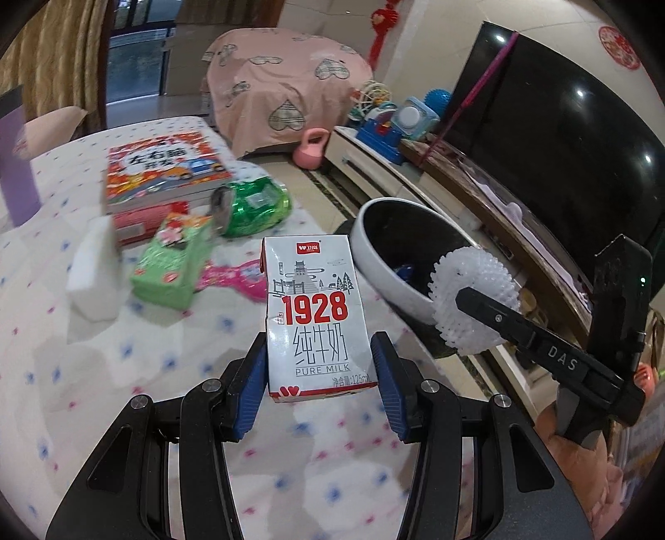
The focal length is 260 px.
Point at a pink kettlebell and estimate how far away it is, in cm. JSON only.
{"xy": [308, 156], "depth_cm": 139.4}
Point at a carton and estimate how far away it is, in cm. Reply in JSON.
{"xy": [319, 355], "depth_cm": 10.5}
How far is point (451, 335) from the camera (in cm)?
17.0
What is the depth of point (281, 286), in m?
0.121
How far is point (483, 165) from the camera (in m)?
0.866
